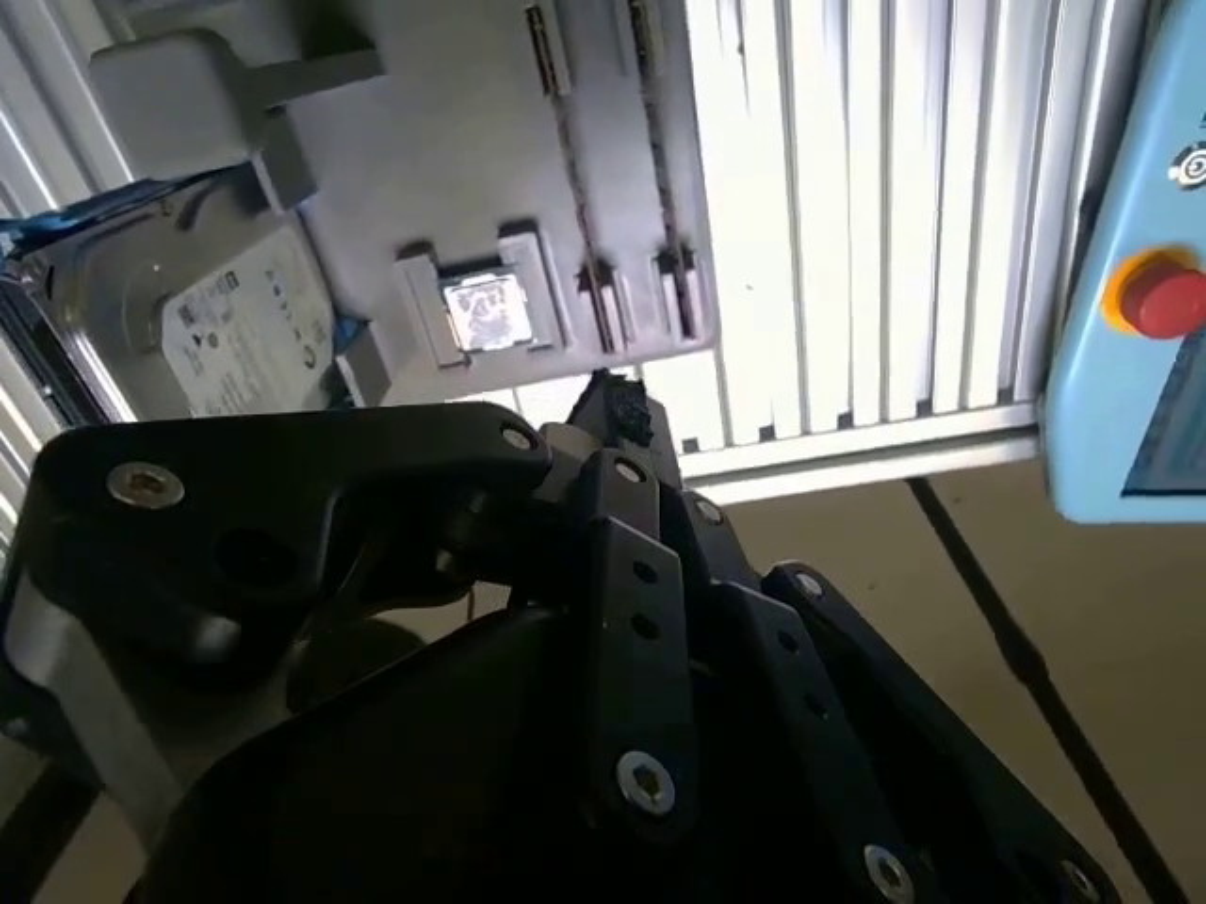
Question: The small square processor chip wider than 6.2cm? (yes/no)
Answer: No

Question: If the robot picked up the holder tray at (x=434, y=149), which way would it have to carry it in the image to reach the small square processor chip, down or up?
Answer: Down

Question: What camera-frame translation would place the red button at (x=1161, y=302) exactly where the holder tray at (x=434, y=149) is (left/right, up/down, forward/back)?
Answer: 29.1cm to the left, then 6.6cm up, then 1.4cm forward

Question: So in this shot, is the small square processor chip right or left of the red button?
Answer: Left

